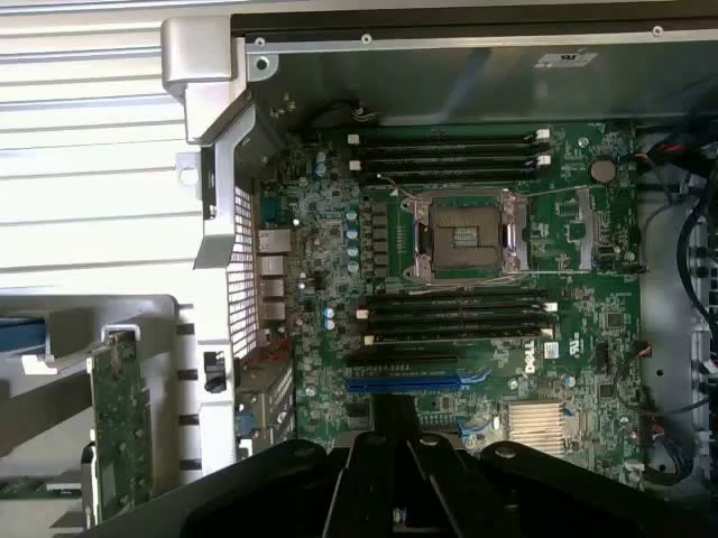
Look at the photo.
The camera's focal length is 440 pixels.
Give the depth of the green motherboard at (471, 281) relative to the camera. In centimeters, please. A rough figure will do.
I'd estimate 35 cm.

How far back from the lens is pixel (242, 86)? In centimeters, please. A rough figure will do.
Roughly 21 cm from the viewpoint.

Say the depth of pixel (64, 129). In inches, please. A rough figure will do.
Looks like 15 in.

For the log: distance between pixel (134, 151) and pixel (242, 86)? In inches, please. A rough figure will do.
It comes to 9 in.

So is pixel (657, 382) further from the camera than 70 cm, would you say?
No

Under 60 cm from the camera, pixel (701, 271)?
Yes

